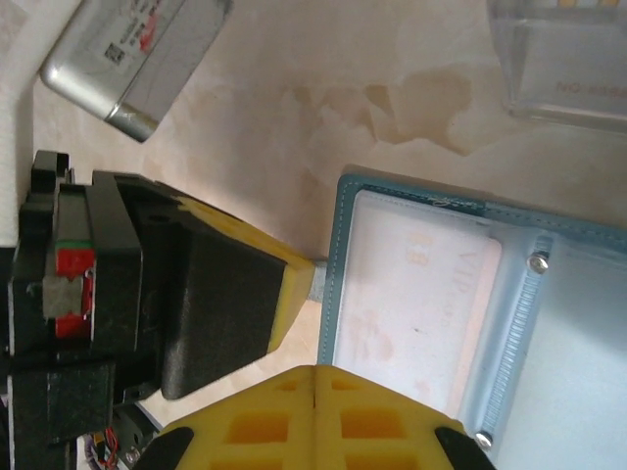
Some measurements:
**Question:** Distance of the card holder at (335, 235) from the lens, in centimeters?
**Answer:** Approximately 16.6 cm

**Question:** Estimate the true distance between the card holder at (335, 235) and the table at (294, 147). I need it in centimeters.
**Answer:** Approximately 4.5 cm

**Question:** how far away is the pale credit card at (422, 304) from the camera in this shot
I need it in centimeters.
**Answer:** Approximately 14.2 cm

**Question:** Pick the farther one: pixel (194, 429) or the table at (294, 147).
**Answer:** The table at (294, 147)

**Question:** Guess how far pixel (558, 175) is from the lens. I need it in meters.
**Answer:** Approximately 0.116 m

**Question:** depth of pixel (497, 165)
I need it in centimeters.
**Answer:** Approximately 12.6 cm

